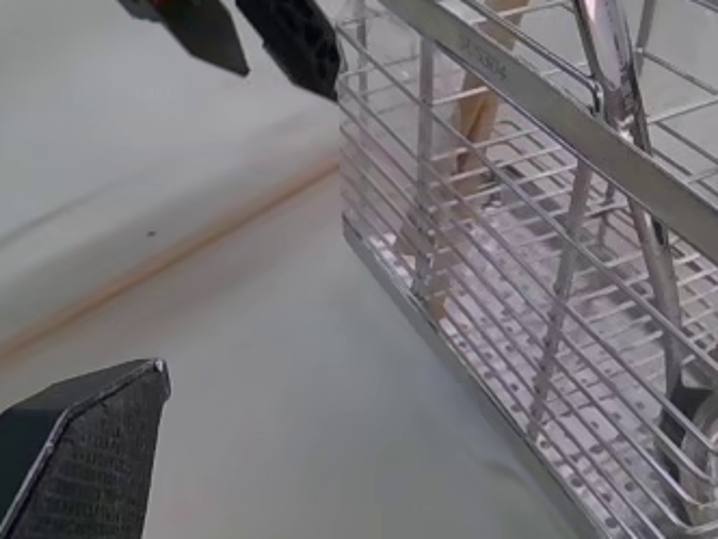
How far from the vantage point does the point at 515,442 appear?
0.295 m

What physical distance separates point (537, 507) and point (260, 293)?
0.476ft

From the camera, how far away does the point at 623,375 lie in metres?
0.269

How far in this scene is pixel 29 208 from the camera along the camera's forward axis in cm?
40.1

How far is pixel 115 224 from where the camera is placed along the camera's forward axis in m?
0.393

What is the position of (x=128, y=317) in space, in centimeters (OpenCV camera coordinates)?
(-9.5, 2.0, 34.6)

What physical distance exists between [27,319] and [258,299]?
0.313ft

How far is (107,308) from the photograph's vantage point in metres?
0.351

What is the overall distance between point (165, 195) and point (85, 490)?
346 millimetres

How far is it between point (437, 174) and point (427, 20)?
0.052 metres

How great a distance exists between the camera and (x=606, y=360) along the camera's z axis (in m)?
0.267

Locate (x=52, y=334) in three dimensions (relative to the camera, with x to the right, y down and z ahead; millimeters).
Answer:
(-124, 26, 338)

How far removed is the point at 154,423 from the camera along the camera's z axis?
98mm

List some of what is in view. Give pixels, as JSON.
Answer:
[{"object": "rectangular silver wire-mesh basket", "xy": [662, 269]}]

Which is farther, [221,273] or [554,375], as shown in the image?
[221,273]

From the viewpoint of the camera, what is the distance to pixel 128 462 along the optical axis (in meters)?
0.088
